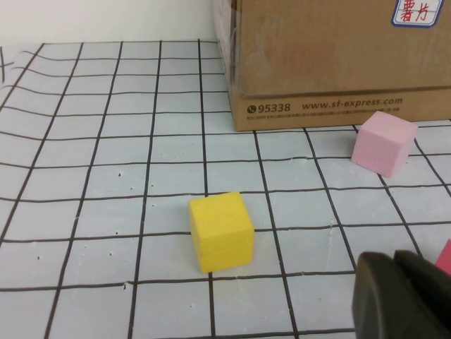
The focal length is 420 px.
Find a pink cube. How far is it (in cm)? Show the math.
Location: (382, 143)
Endpoints: (373, 171), (394, 116)
Size in pixels = sqrt((394 - 373)**2 + (171 - 116)**2) = 59 px
Real size ~ 4.9 cm
Depth = focal length * real size / size in pixels = 420 * 4.9 / 59 = 34.9 cm
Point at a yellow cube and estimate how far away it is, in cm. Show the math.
Location: (220, 231)
Endpoints: (215, 195), (230, 267)
Size in pixels = sqrt((230 - 215)**2 + (267 - 195)**2) = 74 px
Real size ~ 4.9 cm
Depth = focal length * real size / size in pixels = 420 * 4.9 / 74 = 27.8 cm
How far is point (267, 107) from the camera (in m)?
0.39
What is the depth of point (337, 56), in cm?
35.4
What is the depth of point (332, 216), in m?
0.32
